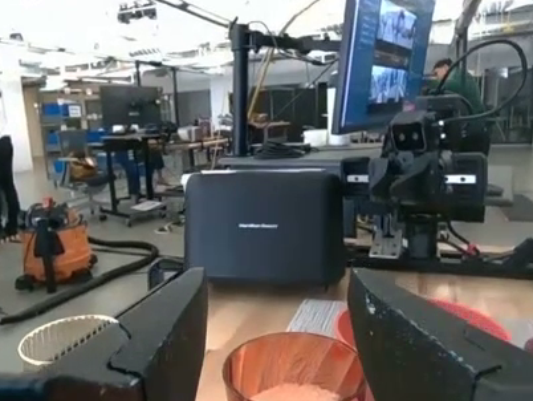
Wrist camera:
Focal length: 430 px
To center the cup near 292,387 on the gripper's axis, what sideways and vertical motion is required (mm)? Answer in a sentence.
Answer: In the end effector's frame, pointing the fingers straight at the cup near 292,387 calls for a shift of 27mm to the right and 167mm down.
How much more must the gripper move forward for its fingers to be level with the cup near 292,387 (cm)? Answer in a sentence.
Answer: The cup near 292,387 lies ahead of the gripper tips, along the gripper axis, by 14.8cm.
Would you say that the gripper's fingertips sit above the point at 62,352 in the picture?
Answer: Yes.
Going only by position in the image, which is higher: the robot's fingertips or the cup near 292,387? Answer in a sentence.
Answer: The robot's fingertips are higher in the image.
